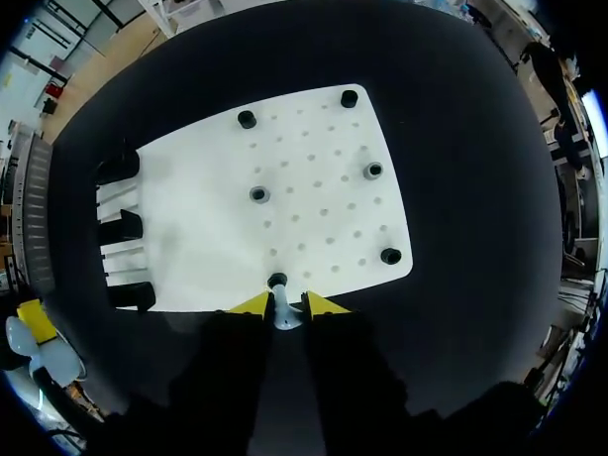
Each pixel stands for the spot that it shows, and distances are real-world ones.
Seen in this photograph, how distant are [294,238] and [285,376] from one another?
12.5 cm

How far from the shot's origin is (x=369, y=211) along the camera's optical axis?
5.65 inches

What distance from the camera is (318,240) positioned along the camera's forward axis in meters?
0.14

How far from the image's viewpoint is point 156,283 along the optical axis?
148 mm

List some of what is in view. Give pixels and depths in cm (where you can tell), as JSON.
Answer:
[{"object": "earbud", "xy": [278, 317]}, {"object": "board", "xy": [210, 219], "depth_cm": 14.6}]

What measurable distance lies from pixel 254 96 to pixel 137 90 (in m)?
0.18

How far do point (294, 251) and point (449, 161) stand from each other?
154mm

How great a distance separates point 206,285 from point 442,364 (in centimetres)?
24.1

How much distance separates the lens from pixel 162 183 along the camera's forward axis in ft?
0.48

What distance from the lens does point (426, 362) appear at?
0.485ft

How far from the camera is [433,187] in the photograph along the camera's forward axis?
147 millimetres

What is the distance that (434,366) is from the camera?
148 millimetres

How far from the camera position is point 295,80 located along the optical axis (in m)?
0.15

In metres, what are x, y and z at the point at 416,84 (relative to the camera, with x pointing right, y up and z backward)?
(0.111, 0.136, -0.145)

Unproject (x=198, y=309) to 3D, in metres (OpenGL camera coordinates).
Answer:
(-0.086, -0.069, -0.148)
